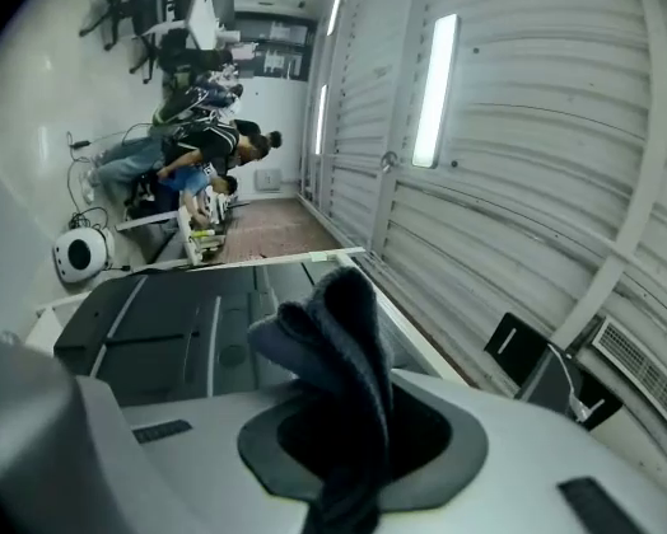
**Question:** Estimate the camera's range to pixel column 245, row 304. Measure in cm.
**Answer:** 26.2 cm

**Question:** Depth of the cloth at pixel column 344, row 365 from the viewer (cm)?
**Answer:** 7.0 cm

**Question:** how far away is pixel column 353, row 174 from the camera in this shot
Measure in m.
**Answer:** 2.941 m

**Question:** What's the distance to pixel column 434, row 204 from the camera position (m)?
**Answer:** 1.553 m

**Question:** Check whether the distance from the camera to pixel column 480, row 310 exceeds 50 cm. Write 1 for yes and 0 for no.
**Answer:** 1

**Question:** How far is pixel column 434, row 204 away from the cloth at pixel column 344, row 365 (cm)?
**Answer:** 184.4 cm

